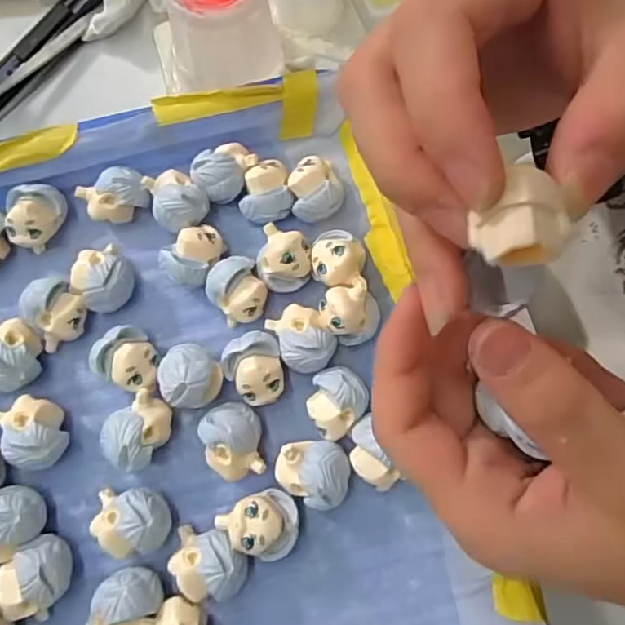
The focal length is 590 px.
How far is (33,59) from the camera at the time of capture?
0.926ft

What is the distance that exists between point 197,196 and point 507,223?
0.534 feet

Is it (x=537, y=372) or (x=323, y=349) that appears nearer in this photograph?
(x=537, y=372)

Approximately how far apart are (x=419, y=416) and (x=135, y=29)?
0.812 ft

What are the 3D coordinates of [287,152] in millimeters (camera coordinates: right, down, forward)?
(-12, -78, 275)

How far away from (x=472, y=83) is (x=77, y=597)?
0.769ft

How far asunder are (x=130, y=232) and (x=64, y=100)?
0.08 m

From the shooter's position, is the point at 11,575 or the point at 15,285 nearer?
the point at 11,575

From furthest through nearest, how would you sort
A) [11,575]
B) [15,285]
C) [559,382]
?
1. [15,285]
2. [11,575]
3. [559,382]

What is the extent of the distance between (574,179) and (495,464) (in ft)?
0.27

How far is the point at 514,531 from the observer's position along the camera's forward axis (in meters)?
0.16

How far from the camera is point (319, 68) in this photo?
262mm

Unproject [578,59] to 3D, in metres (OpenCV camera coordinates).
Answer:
(0.066, -0.064, 0.139)

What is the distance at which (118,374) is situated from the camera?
0.774 ft

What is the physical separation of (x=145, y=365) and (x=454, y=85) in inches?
6.67

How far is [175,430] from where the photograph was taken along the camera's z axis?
0.25m

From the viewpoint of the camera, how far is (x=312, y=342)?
23.7cm

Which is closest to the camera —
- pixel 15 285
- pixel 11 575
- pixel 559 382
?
pixel 559 382

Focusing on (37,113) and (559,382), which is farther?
(37,113)

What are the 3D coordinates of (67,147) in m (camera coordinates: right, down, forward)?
(-0.106, -0.073, 0.249)

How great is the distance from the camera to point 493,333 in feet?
0.48

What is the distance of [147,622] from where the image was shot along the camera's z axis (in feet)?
0.73

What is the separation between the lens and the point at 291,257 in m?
0.24
